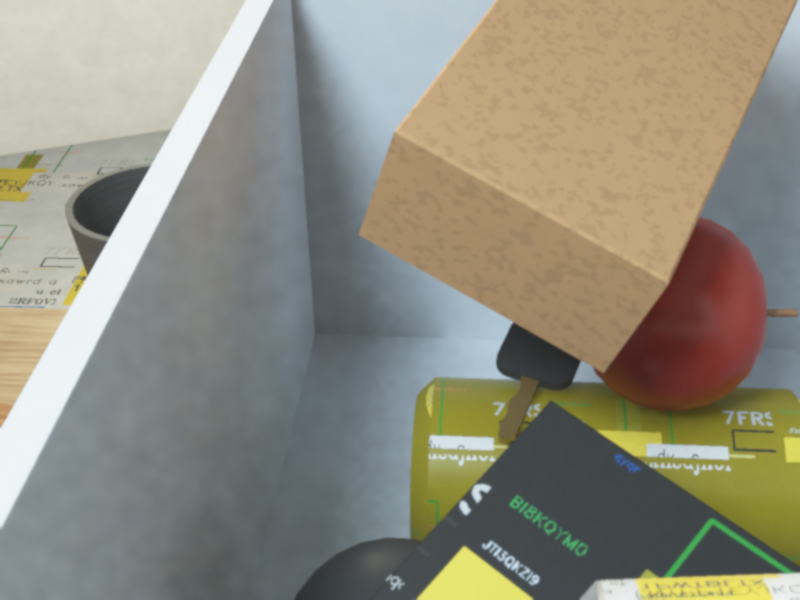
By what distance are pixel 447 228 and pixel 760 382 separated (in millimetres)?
243

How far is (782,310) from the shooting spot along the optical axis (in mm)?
361

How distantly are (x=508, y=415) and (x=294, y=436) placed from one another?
0.406 ft

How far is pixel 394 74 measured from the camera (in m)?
0.452

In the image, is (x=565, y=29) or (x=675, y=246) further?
(x=565, y=29)

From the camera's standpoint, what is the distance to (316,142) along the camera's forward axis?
0.471m

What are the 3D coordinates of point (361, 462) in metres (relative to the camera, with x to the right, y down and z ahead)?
(-0.015, 0.063, 0.451)

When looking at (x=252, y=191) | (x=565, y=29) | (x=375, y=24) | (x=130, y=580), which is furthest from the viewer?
(x=375, y=24)

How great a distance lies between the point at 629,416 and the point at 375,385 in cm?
14.7

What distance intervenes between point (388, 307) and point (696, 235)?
19.4 centimetres

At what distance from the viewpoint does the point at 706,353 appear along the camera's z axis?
0.337 metres

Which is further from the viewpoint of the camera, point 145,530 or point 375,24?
point 375,24

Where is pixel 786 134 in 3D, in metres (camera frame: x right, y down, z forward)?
(0.152, -0.065, 0.453)

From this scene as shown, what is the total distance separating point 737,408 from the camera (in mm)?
373

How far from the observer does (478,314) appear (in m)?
0.512

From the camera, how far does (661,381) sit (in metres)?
0.343

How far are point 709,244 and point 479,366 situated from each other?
17.5 cm

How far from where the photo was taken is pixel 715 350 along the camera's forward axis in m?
0.337

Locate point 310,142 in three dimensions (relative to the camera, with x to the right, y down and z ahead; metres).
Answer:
(-0.037, -0.064, 0.472)

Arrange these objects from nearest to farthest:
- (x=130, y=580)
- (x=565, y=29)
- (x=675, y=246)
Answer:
(x=130, y=580)
(x=675, y=246)
(x=565, y=29)

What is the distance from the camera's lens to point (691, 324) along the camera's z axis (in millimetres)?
335

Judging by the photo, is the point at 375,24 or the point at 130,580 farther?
the point at 375,24

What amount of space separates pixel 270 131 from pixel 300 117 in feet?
0.200
